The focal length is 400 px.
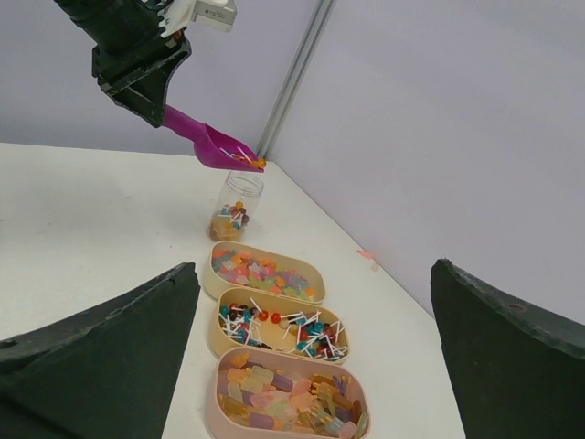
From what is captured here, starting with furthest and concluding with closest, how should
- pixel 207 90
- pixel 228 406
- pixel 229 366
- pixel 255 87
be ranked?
pixel 255 87 → pixel 207 90 → pixel 229 366 → pixel 228 406

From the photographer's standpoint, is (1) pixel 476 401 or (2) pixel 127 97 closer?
(1) pixel 476 401

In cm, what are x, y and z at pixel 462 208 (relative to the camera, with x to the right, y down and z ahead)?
(31.7, -2.1, 71.8)

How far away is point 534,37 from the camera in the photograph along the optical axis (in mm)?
620

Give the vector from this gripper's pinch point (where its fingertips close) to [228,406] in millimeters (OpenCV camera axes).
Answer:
(-76, 181, 275)

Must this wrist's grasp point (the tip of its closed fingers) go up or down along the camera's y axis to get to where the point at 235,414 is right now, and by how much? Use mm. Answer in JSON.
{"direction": "down", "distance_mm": 188}

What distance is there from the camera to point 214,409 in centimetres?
40.1

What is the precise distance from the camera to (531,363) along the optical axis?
78 mm

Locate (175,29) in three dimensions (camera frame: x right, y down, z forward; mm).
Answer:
(-111, -182, 386)

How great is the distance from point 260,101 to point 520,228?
2.228 ft

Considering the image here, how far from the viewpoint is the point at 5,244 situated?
20.15 inches

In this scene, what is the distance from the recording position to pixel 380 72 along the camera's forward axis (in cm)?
84.1

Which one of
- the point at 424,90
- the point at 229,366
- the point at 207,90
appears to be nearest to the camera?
the point at 229,366

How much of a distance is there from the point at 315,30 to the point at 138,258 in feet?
2.311

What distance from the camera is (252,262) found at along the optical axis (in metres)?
0.637

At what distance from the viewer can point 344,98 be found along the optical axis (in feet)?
3.004

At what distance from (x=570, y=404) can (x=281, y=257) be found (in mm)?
599

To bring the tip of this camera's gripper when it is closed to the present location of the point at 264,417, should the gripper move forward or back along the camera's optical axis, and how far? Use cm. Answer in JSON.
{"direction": "forward", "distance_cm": 28.0}

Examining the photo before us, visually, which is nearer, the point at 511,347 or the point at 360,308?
the point at 511,347

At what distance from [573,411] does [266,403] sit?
438 mm

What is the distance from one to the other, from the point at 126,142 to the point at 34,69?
20.8cm

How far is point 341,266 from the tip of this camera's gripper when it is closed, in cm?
65.2

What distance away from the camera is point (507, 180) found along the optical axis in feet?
2.156

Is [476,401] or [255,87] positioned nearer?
[476,401]

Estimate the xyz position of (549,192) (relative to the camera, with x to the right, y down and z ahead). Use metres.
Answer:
(0.417, -0.044, 0.611)

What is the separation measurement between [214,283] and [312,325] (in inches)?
6.06

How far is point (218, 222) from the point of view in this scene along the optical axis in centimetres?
67.6
